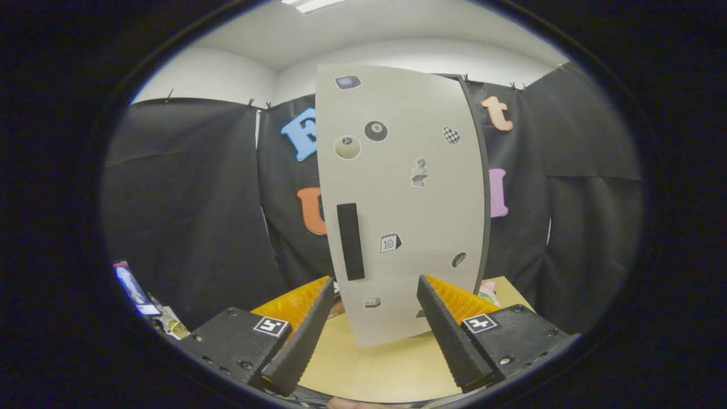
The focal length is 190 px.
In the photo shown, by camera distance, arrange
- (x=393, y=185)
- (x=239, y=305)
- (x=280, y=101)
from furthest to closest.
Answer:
(x=280, y=101), (x=239, y=305), (x=393, y=185)

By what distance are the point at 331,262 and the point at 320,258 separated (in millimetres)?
72

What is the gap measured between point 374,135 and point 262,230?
3.370ft

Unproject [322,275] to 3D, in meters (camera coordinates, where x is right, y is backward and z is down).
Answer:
(-0.282, -1.044, 0.444)

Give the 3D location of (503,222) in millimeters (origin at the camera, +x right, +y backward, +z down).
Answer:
(765, -857, 72)

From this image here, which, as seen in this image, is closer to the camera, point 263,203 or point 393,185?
point 393,185

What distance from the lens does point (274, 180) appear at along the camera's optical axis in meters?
1.011

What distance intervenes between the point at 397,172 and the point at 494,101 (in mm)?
1066

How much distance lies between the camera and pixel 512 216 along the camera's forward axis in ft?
2.747

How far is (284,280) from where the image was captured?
1.110 meters

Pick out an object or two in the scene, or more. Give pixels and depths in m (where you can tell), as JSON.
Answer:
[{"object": "shoe cabinet door", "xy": [403, 199], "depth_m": 0.304}, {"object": "light wooden bench", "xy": [387, 369]}]

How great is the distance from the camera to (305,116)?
3.075 feet

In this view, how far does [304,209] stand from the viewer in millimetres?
1008

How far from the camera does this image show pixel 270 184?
1015mm

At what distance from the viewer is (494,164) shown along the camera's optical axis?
814 millimetres

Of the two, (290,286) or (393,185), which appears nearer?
(393,185)

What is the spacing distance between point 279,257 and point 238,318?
118.9 cm

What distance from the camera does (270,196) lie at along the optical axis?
1.025 metres
